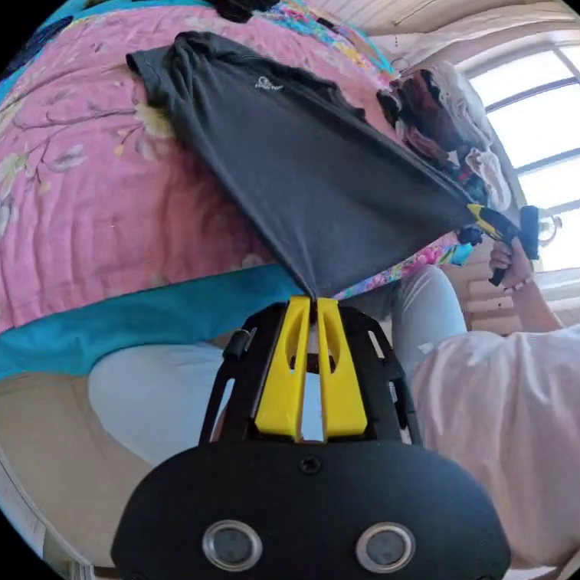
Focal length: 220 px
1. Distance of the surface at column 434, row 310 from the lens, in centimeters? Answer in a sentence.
The surface at column 434, row 310 appears at a camera distance of 42.8 centimeters.
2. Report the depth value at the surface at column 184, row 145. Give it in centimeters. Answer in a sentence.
From where the picture was taken, the surface at column 184, row 145 is about 20.4 centimeters away.
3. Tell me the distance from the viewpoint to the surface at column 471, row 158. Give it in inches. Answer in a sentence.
Along the camera's viewing axis, the surface at column 471, row 158 is 18.4 inches out.
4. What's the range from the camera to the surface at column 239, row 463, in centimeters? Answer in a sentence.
Relative to the camera, the surface at column 239, row 463 sits at a depth of 4.6 centimeters.
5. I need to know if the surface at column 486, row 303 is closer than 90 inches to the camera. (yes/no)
yes
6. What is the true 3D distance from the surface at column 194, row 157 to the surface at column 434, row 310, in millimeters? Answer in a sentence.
Measured in 3D, the distance from the surface at column 194, row 157 to the surface at column 434, row 310 is 538 millimeters.
